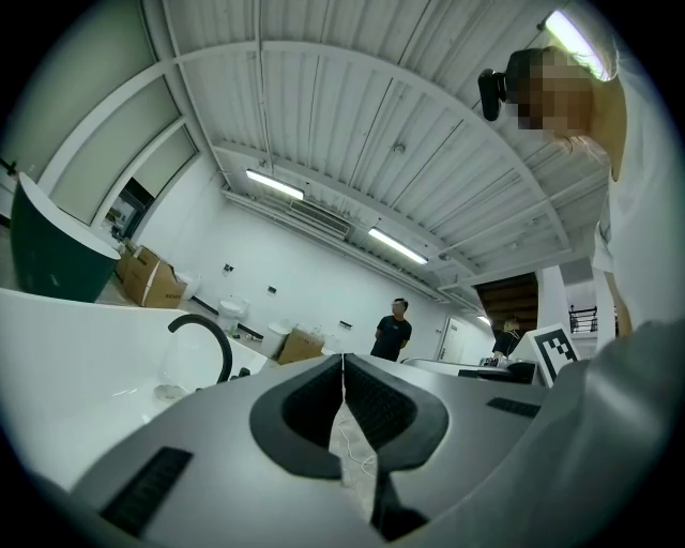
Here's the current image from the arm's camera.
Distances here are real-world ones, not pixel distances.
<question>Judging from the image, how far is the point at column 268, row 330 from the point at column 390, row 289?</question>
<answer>114.6 in</answer>
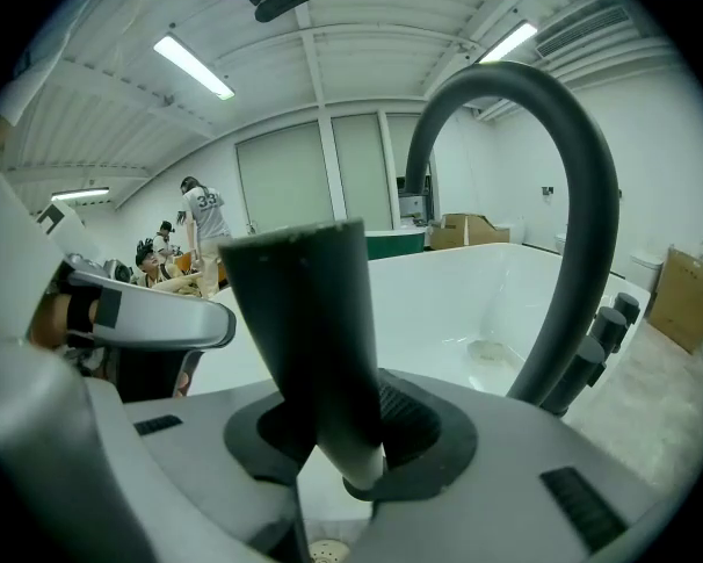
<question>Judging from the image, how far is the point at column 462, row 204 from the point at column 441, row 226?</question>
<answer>41.0 in</answer>
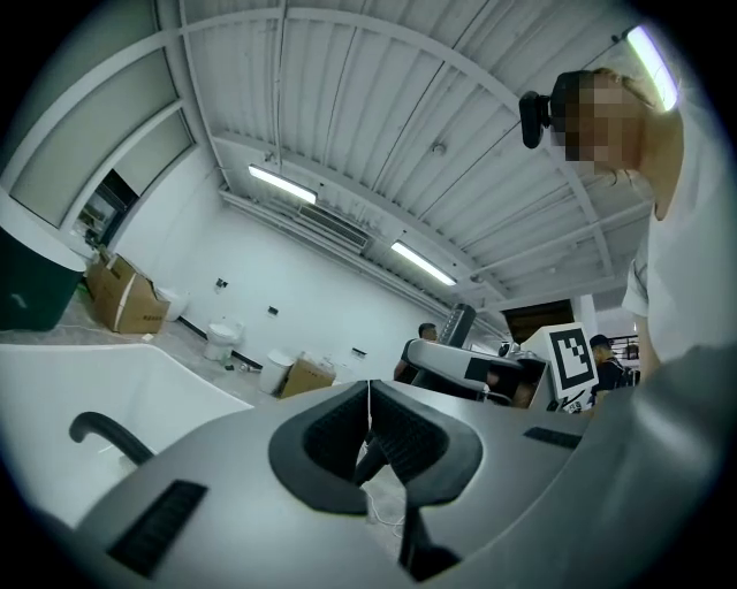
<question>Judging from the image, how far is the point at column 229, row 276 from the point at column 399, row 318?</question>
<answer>138.1 in</answer>
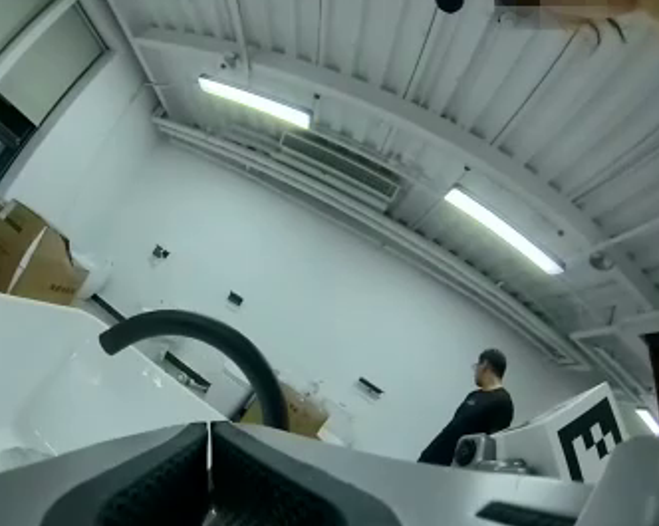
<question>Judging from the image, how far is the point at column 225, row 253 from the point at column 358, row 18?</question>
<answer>106.0 in</answer>
